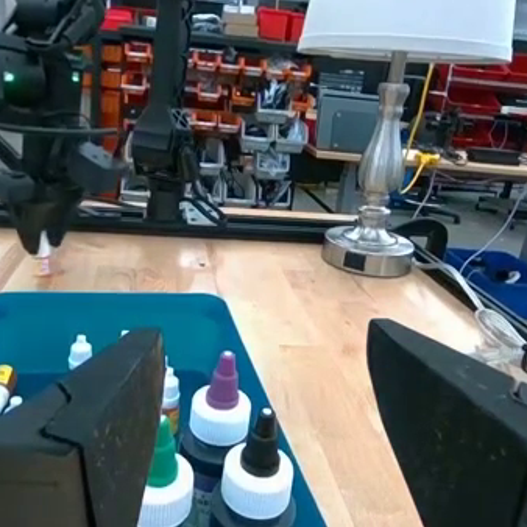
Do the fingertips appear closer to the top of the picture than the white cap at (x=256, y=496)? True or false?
True.
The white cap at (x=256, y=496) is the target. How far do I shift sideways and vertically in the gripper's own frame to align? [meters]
Move 0.004 m right and 0.096 m down.
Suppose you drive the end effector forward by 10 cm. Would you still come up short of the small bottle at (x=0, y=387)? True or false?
true
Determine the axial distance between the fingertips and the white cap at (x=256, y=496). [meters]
0.048 m from the fingertips.
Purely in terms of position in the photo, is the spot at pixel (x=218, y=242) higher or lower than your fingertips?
In the photo, the spot at pixel (x=218, y=242) appears higher than the fingertips.
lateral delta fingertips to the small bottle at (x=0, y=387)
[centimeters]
16.3 cm left, more or less.
